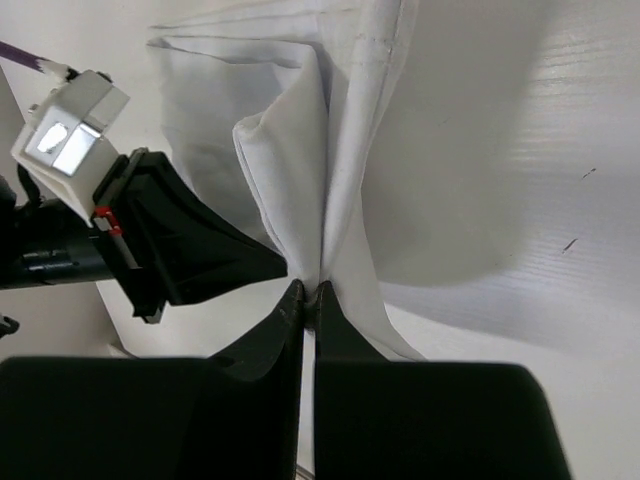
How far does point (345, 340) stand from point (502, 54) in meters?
0.151

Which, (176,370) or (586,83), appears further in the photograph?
(586,83)

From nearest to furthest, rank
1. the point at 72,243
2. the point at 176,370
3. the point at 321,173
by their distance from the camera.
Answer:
the point at 176,370 < the point at 321,173 < the point at 72,243

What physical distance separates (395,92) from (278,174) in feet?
0.353

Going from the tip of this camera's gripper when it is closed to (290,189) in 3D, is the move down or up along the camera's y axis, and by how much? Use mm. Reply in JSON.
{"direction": "up", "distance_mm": 36}

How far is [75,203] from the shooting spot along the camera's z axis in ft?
0.686

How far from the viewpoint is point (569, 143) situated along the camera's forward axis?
17.0cm

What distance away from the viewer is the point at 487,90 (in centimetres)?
18.1

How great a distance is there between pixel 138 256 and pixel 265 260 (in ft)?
0.275

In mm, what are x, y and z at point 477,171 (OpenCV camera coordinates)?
(76, -33, 199)

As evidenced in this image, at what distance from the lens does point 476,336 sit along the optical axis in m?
0.240

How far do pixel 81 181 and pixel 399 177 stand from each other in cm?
17.6

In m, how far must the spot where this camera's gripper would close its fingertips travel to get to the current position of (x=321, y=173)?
0.044

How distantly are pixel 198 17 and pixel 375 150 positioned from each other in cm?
16.5

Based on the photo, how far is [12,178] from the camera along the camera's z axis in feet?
2.139

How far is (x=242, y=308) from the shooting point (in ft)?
1.333

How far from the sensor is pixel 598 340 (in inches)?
7.70

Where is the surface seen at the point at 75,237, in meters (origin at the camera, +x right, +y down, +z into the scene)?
(-0.155, 0.000, 0.237)

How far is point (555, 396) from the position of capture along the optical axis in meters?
0.223

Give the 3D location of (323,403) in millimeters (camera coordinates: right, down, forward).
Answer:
(0, 14, 32)

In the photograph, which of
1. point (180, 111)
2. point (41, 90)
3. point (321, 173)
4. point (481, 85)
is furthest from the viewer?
point (41, 90)

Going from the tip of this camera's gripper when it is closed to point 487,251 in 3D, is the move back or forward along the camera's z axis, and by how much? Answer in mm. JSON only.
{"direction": "forward", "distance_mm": 65}

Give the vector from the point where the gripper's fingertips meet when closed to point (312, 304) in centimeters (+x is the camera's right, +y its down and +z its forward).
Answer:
(0.1, 0.1, -3.3)

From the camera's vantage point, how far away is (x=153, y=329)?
616 mm

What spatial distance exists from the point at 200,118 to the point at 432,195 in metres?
0.204

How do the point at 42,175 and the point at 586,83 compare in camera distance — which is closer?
the point at 586,83

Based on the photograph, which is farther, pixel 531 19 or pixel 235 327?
pixel 235 327
